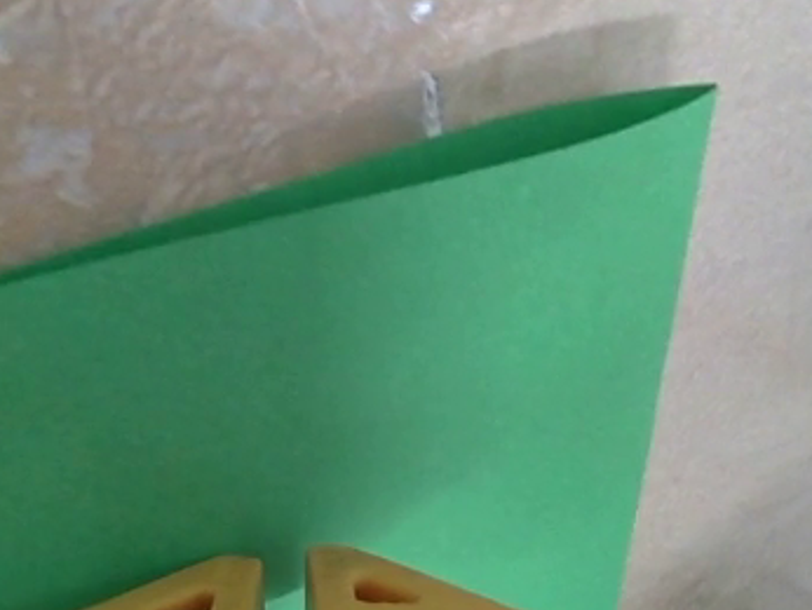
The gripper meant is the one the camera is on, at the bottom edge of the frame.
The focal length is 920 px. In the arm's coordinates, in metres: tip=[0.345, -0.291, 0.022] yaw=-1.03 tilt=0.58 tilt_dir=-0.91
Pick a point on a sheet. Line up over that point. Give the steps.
Sheet: pixel (233, 355)
Where the gripper would land: (255, 563)
Gap right in the image: about -0.004 m
Gap up in the image: about 0.028 m
Image right, in the arm's axes = (cos(yaw), sin(yaw)) = (cos(-1.03), sin(-1.03)) = (0.515, -0.857)
Image up, in the arm's axes = (-sin(yaw), cos(yaw)) = (0.857, 0.515)
Move = gap right * image right + gap up * image up = -0.004 * (0.515, -0.857) + 0.028 * (0.857, 0.515) = (0.022, 0.018) m
Target = tip + move = (0.345, -0.291) + (0.022, 0.018) = (0.367, -0.273) m
Distance to move = sqrt(0.022^2 + 0.018^2) = 0.028 m
Already lined up (within 0.02 m)? 0.028 >= 0.02, so no
